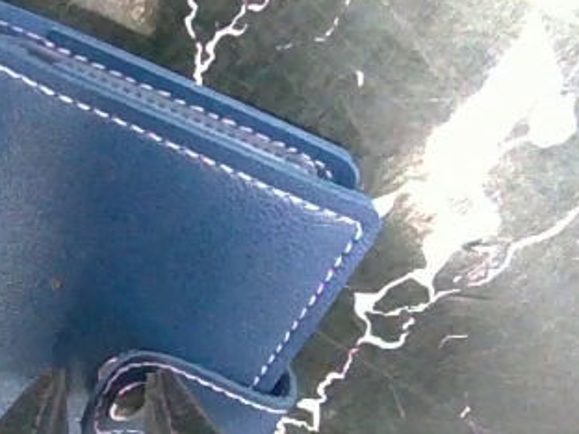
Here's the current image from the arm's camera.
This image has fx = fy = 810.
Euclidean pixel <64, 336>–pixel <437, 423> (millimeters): 78
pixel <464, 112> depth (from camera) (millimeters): 141
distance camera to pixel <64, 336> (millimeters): 140
